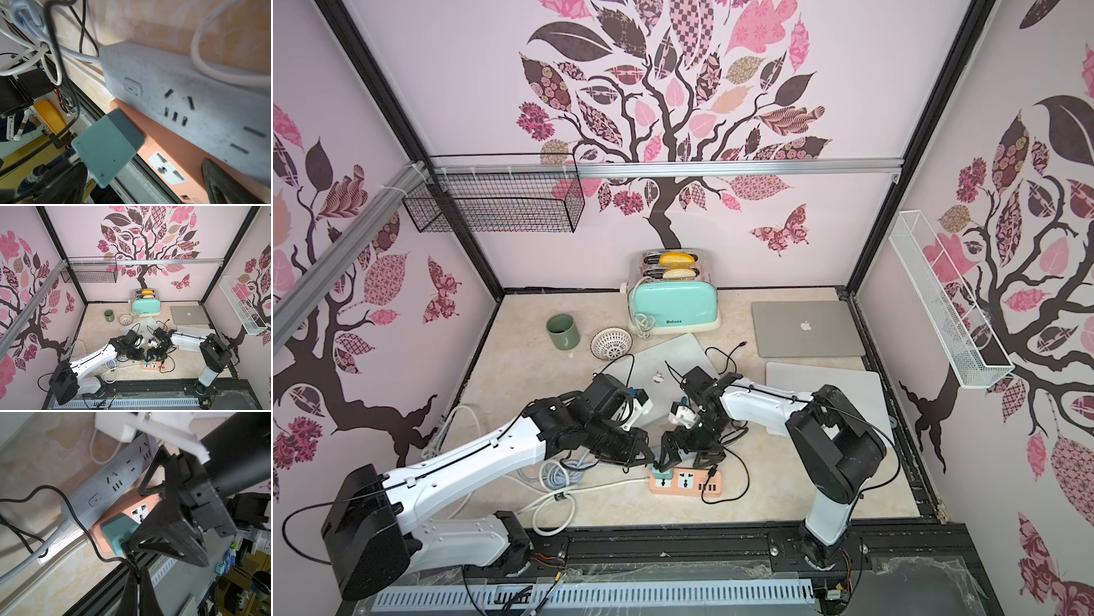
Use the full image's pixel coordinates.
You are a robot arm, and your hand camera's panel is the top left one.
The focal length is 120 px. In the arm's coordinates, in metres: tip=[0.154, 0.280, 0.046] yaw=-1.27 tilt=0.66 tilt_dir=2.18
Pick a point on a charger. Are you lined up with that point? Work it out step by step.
Charger: at (108, 146)
Where the gripper would land if it went straight down: (154, 155)
Offset right in the picture ≈ -0.029 m
Offset up in the picture ≈ 0.015 m
Picture right, in the arm's axes = (cos(yaw), sin(yaw)) = (cos(-1.27), sin(-1.27)) = (0.296, -0.955)
Picture up, in the arm's axes = (-sin(yaw), cos(yaw)) = (0.955, 0.296)
Move = offset right × picture right + offset up × picture up = -0.029 × (0.296, -0.955) + 0.015 × (0.955, 0.296) = (0.006, 0.032) m
Goal = tip + move = (0.154, 0.280) + (0.006, 0.032) = (0.160, 0.312) m
Length of the move = √(0.006² + 0.032²) = 0.033 m
Lined up (within 0.02 m)? 0.033 ≥ 0.02, so no
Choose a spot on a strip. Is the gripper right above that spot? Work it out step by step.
Strip: at (171, 144)
Where the gripper would land if it went straight down: (154, 155)
Offset right in the picture ≈ 0.010 m
Offset up in the picture ≈ 0.017 m
Picture right, in the arm's axes = (cos(yaw), sin(yaw)) = (cos(-1.27), sin(-1.27)) = (0.296, -0.955)
Picture up, in the arm's axes = (-sin(yaw), cos(yaw)) = (0.955, 0.296)
Move = offset right × picture right + offset up × picture up = 0.010 × (0.296, -0.955) + 0.017 × (0.955, 0.296) = (0.019, -0.005) m
Goal = tip + move = (0.154, 0.280) + (0.019, -0.005) = (0.173, 0.275) m
Length of the move = √(0.019² + (-0.005)²) = 0.01965 m
Lined up (within 0.02 m)? 0.01965 < 0.02, so yes
